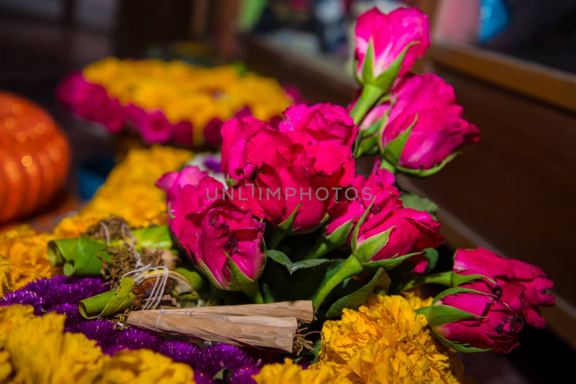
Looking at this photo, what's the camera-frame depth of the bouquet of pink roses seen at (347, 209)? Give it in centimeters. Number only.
28.0
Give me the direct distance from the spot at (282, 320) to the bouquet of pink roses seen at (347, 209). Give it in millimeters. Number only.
49
